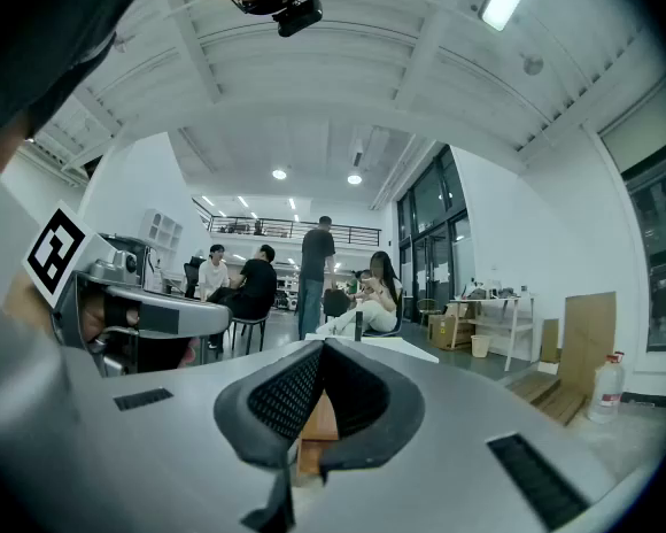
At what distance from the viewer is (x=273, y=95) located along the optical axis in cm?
106.5

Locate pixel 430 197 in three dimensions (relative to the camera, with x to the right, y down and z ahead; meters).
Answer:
(2.791, -1.927, 4.314)

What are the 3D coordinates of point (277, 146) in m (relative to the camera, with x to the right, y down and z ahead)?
(-1.801, -3.867, 4.635)

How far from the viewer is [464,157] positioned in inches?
98.78

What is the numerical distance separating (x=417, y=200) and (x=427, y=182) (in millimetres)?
733

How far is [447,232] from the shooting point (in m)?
3.489

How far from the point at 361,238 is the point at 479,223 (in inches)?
193.01

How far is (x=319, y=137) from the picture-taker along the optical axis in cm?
430.6

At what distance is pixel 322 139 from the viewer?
4382 mm

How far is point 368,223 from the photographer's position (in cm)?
718.4

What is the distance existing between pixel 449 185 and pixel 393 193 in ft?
8.344

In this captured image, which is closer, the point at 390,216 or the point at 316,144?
the point at 316,144

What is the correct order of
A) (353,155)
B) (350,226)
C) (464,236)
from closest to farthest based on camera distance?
(464,236), (353,155), (350,226)

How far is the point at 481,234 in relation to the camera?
2328 mm

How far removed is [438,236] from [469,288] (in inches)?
94.46

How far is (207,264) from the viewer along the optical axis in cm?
198.2

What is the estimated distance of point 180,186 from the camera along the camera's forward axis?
9.426ft

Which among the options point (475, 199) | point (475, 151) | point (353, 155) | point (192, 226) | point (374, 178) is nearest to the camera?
point (475, 151)

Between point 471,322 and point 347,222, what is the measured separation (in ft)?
19.206

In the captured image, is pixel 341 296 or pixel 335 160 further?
pixel 335 160

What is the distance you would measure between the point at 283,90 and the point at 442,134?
164.1 centimetres

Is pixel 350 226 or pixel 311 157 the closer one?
pixel 311 157

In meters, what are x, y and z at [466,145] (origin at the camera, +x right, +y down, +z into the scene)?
(1.496, -1.285, 1.348)
